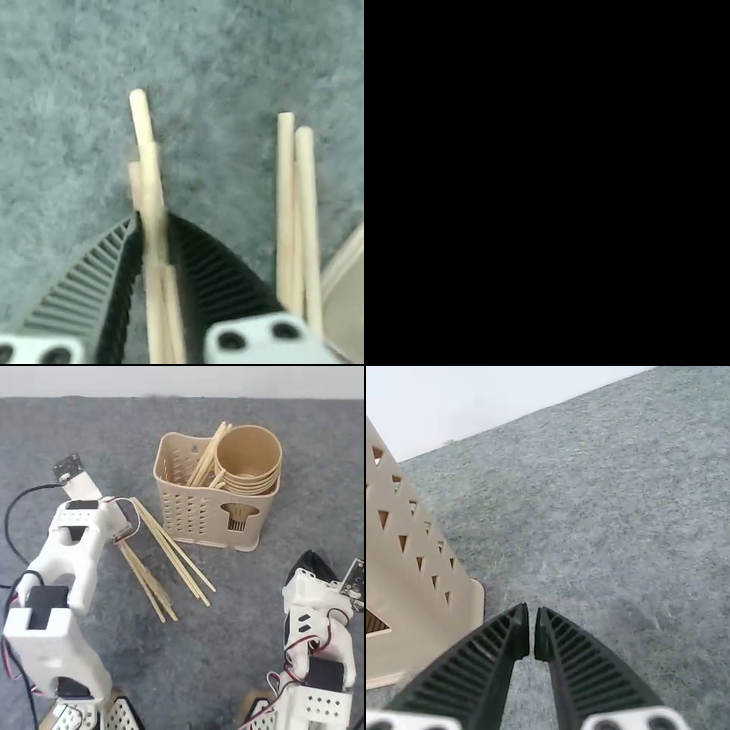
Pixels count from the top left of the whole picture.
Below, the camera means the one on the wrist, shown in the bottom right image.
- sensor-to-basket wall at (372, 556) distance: 15 cm
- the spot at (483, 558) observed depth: 27 cm
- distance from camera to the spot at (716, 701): 17 cm
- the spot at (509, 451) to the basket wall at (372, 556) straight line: 22 cm
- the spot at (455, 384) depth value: 39 cm
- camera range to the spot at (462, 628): 22 cm
